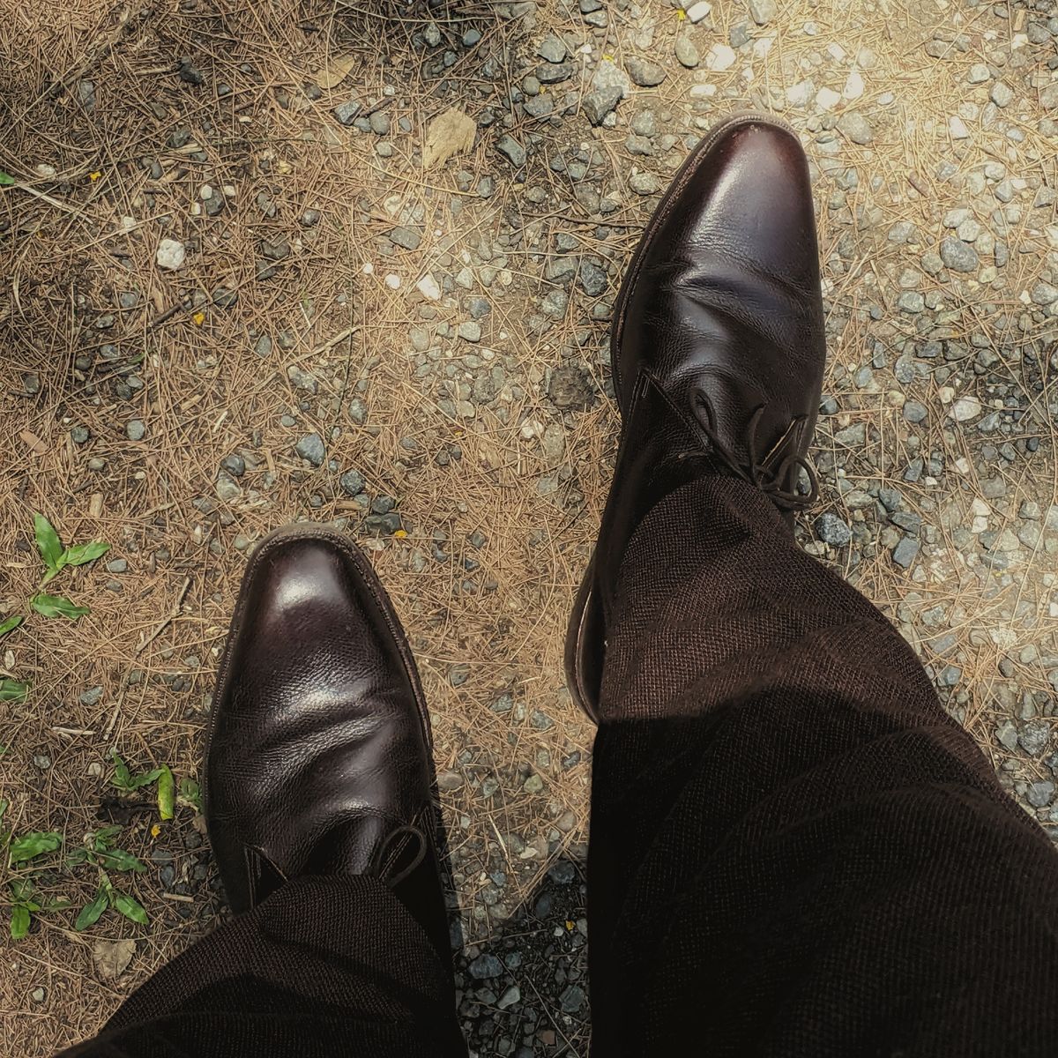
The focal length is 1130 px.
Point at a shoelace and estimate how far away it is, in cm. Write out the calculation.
Position in the image: (765, 464)
Endpoints: (694, 400), (815, 501)
Apparent size = sqrt((815 - 694)^2 + (501 - 400)^2) = 158 px
Actual size ≈ 7.0 cm
Depth = focal length * actual size / apparent size = 1130 * 7.0 / 158 = 50.1 cm
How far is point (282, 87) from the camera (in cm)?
52.1
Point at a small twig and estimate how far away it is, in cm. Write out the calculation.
Position in the image: (142, 649)
Endpoints: (104, 735), (189, 577)
Apparent size = sqrt((189 - 104)^2 + (735 - 577)^2) = 179 px
Actual size ≈ 8.3 cm
Depth = focal length * actual size / apparent size = 1130 * 8.3 / 179 = 52.4 cm
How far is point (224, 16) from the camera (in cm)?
52.0
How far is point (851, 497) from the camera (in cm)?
53.9
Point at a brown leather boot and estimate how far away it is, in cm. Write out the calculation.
Position in the image: (710, 351)
Endpoints: (596, 715), (778, 122)
Apparent size = sqrt((778 - 596)^2 + (715 - 122)^2) = 620 px
Actual size ≈ 28.8 cm
Depth = focal length * actual size / apparent size = 1130 * 28.8 / 620 = 52.5 cm
